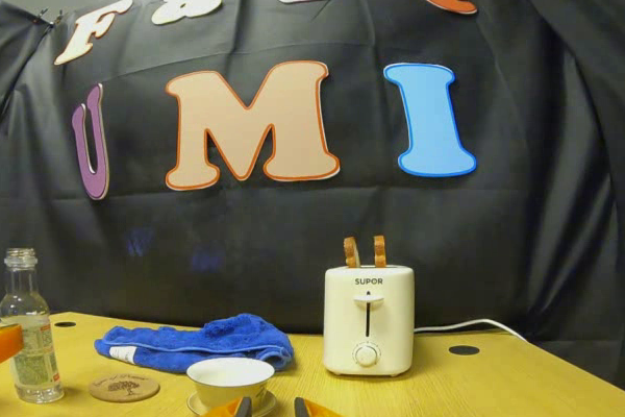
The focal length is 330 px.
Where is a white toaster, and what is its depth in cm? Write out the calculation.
Pixel: (366, 291)
Opposite edges: (324, 320), (413, 320)
Size in the image = 413 - 324 = 89 px
Actual size ≈ 12.3 cm
Depth = focal length * actual size / size in the image = 330 * 12.3 / 89 = 45.6 cm
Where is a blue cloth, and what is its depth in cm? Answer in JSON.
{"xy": [163, 348], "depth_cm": 49.3}
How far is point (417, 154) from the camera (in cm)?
59.6
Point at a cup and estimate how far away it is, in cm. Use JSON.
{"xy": [250, 371], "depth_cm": 34.0}
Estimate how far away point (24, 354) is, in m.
0.281
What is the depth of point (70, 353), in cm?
49.8
